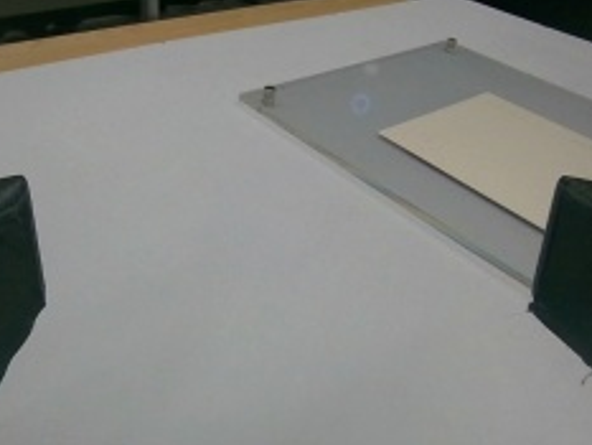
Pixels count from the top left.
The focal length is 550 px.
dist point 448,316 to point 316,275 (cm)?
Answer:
5.9cm
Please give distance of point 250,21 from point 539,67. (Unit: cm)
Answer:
27.5cm
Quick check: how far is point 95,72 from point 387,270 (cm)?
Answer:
26.1cm
